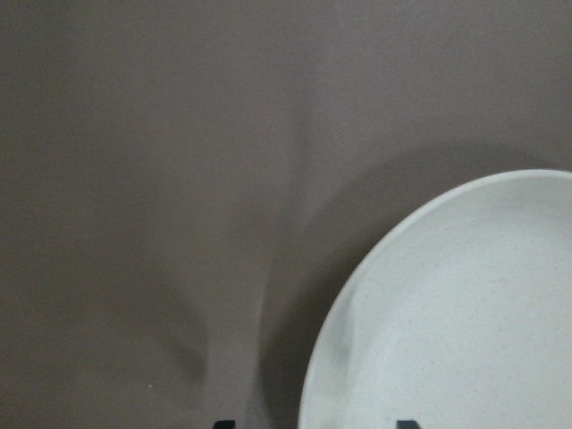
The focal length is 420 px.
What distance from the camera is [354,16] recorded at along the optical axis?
0.175m

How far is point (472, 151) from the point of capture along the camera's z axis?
0.190 metres

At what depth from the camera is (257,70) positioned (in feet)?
0.550

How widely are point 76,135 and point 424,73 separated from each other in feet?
0.478

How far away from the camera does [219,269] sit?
0.554 ft

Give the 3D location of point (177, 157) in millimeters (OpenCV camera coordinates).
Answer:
(-43, -23, 163)

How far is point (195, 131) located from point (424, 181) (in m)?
0.102

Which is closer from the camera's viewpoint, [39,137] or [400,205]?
[39,137]

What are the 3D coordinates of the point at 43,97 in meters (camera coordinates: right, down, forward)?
(-0.089, -0.044, 0.152)

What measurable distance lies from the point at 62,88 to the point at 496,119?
18.4 centimetres

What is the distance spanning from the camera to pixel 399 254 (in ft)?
0.558

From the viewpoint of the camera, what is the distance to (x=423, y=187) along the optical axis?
0.609 ft

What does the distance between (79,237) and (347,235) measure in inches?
4.21

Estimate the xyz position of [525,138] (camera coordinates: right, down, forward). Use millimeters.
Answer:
(113, -37, 196)

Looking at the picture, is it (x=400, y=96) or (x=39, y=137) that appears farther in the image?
(x=400, y=96)

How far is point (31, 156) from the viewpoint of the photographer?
0.152 metres

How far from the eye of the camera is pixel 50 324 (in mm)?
157

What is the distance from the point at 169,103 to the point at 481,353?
0.574ft

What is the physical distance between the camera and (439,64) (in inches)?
7.27

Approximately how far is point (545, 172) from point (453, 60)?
0.207 feet
